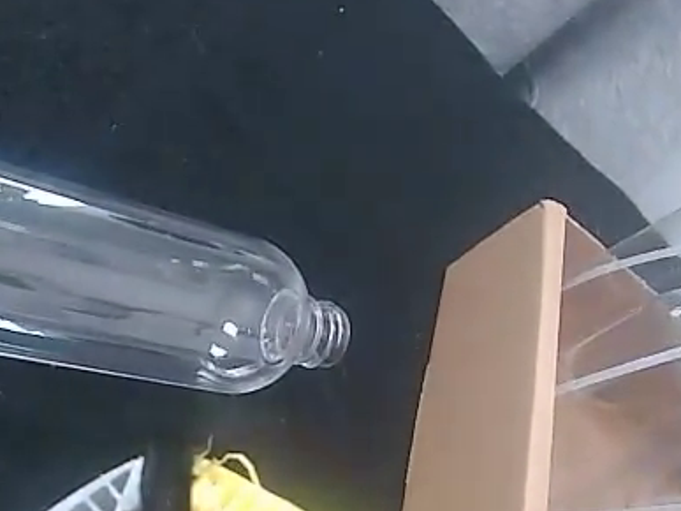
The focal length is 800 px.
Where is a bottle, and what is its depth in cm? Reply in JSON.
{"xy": [36, 268], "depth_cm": 17.6}
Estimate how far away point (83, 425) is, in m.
0.204
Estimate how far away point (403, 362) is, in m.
0.280
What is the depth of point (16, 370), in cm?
20.1
